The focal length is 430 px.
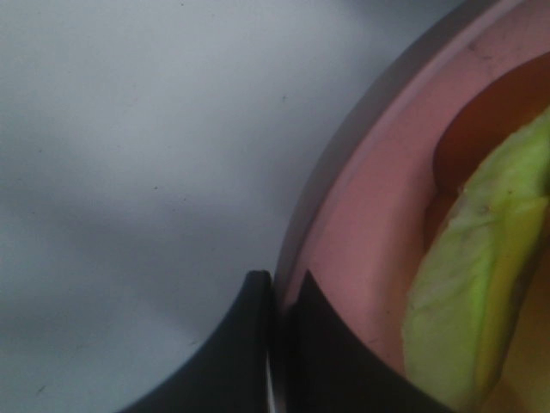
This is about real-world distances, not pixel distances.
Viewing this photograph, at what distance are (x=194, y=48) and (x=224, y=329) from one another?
15.9 centimetres

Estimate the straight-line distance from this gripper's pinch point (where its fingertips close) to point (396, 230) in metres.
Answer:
0.041

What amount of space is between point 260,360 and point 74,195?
16.3cm

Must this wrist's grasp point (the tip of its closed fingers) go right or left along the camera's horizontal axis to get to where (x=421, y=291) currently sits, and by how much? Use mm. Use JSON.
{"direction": "right", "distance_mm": 42}

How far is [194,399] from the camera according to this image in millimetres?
62

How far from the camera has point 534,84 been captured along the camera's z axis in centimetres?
11.2

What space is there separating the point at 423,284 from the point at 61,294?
183 mm

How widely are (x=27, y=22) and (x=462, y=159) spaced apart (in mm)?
175

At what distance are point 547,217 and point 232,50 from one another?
0.522 ft

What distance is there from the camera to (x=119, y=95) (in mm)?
202

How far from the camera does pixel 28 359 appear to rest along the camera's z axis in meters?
0.227

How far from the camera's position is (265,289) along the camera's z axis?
10.3 centimetres

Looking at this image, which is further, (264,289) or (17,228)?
(17,228)

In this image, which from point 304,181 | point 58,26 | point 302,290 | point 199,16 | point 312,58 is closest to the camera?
point 302,290

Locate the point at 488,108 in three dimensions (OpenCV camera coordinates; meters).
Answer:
(0.056, -0.021, 0.114)

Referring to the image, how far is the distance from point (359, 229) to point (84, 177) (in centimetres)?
14.5

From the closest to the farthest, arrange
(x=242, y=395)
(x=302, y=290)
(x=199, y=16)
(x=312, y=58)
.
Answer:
1. (x=242, y=395)
2. (x=302, y=290)
3. (x=199, y=16)
4. (x=312, y=58)

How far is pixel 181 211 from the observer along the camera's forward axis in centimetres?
23.5

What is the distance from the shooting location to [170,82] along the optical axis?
8.25 inches

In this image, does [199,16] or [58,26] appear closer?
[58,26]

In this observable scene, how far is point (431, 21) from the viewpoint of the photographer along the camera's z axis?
26.2 cm

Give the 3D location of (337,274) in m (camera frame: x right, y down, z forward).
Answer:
(0.018, 0.024, 0.123)

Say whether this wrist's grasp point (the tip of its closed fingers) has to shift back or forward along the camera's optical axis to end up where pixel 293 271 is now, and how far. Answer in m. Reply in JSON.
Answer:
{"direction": "back", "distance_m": 0.024}

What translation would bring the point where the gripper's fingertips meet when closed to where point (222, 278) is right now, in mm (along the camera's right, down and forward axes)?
(-32, 22, 141)

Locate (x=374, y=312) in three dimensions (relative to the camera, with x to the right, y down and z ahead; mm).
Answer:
(30, 37, 132)

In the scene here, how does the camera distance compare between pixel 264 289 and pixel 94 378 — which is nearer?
pixel 264 289

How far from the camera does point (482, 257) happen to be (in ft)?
0.380
